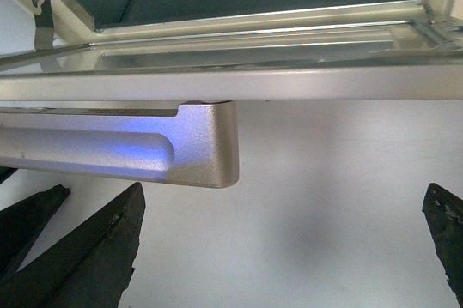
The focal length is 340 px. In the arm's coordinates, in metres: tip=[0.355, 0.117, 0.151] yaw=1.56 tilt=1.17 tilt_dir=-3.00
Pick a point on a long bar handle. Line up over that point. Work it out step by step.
Long bar handle: pixel (103, 146)
Spot straight below the gripper: (328, 270)
Gap right in the image ≈ -0.066 m
Gap up in the image ≈ 0.025 m
Image right, in the arm's axes = (cos(yaw), sin(yaw)) = (cos(1.56), sin(1.56)) = (0.011, 1.000)
Image up, in the arm's axes = (-sin(yaw), cos(yaw)) = (-1.000, 0.011)
Move = gap right × image right + gap up × image up = -0.066 × (0.011, 1.000) + 0.025 × (-1.000, 0.011) = (-0.026, -0.066) m
Target = tip + move = (0.355, 0.117) + (-0.026, -0.066) = (0.329, 0.051) m
Distance to move = √((-0.026)² + (-0.066)²) = 0.071 m
Lined up already (within 0.02 m)? 0.071 ≥ 0.02, so no
